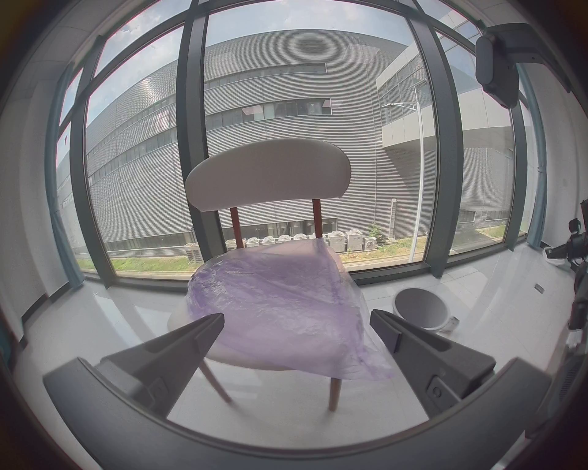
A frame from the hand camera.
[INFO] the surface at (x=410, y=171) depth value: 0.77 meters
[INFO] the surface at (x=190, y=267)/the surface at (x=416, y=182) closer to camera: The surface at (x=416, y=182)
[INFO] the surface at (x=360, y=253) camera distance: 0.96 meters
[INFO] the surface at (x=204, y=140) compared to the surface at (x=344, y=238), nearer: The surface at (x=204, y=140)
